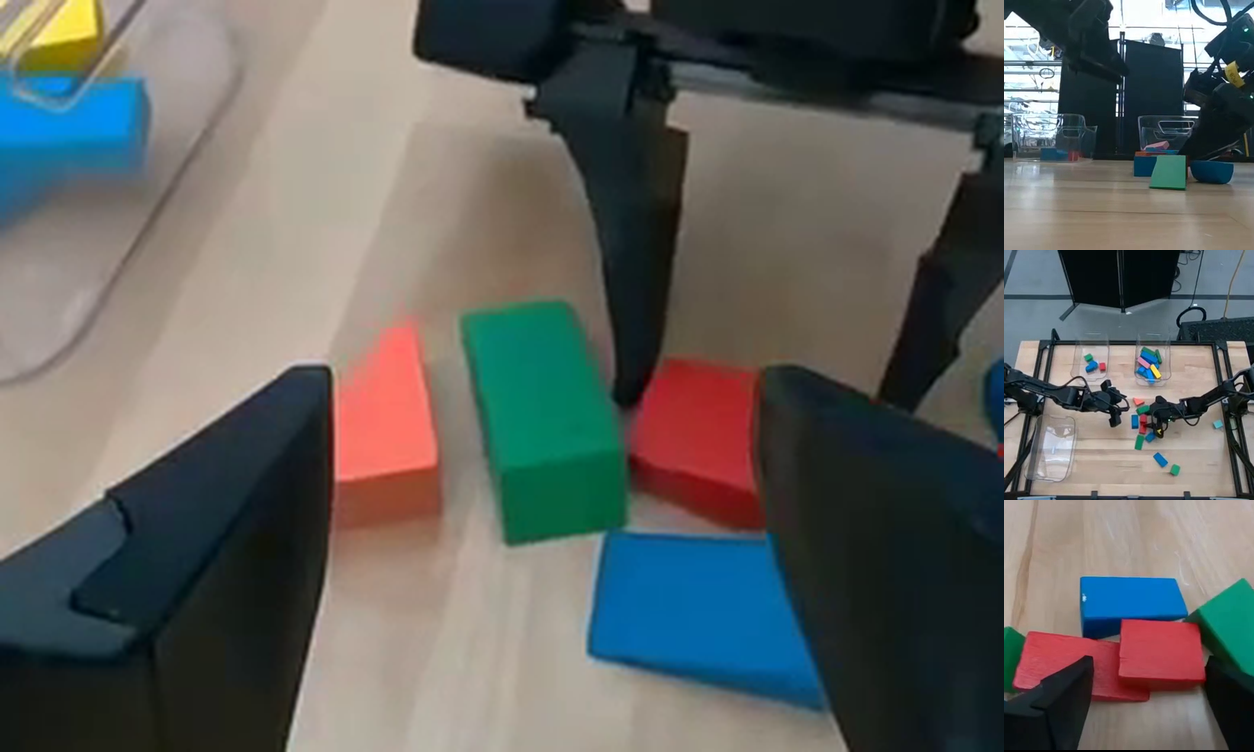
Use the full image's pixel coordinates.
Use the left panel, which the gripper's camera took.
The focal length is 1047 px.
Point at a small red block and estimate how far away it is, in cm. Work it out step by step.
Position in the image: (696, 442)
Endpoints: (692, 361), (696, 512)
Size in the image = √((696 − 692)² + (512 − 361)²) = 151 px
Physical size ≈ 3.5 cm
Depth = focal length × physical size ÷ size in the image = 1047 × 3.5 ÷ 151 = 24.3 cm
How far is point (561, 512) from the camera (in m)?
0.24
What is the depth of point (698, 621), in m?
0.22
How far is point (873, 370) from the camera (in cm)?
27.1
